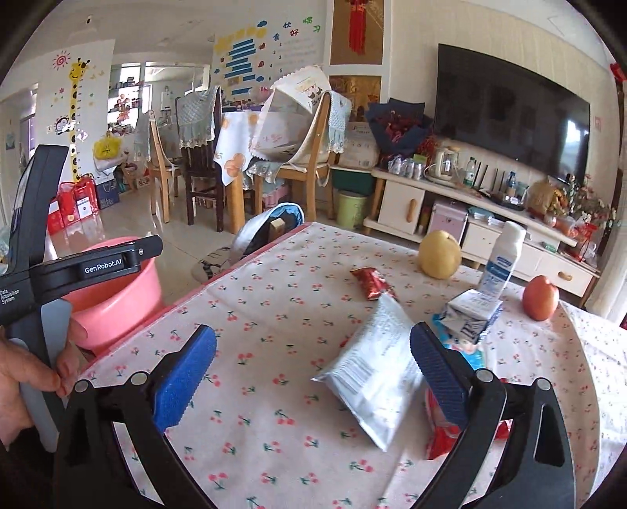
1. Does the photo show a silver snack packet? Write 1 for yes and 0 for no.
1
2. In the actual world, the yellow pear located at (439, 255) is how far from the point at (316, 248)? Give it in centimeters. Answer "NOT_FOUND" if you can't see it.
It's about 22.0 centimeters.
3. Who is nearer to the camera, the point at (289, 93) or the white bottle located at (504, 255)? Answer "NOT_FOUND" if you can't see it.
I'd say the white bottle located at (504, 255).
